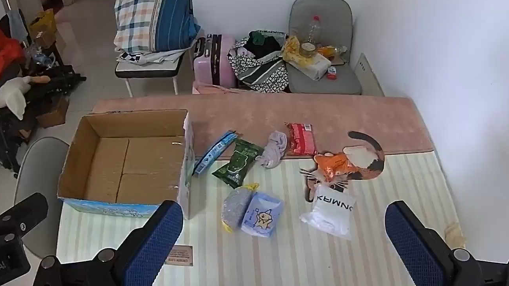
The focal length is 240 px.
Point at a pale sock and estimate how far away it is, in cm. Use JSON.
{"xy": [274, 151], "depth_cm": 60.4}
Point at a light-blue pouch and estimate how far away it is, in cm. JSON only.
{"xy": [262, 216], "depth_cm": 51.1}
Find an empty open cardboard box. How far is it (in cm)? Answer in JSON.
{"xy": [128, 161], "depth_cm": 55.2}
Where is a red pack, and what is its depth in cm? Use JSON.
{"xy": [301, 137], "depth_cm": 64.5}
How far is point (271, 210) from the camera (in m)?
0.52
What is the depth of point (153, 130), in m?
0.59
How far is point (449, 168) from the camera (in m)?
0.65
